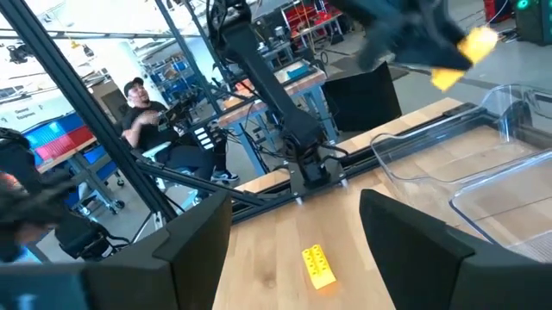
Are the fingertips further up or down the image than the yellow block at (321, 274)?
up
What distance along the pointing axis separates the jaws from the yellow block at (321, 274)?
21.6cm
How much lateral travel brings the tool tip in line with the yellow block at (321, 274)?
right 5.6cm
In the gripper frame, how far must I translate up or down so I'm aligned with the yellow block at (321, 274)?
down 24.8cm
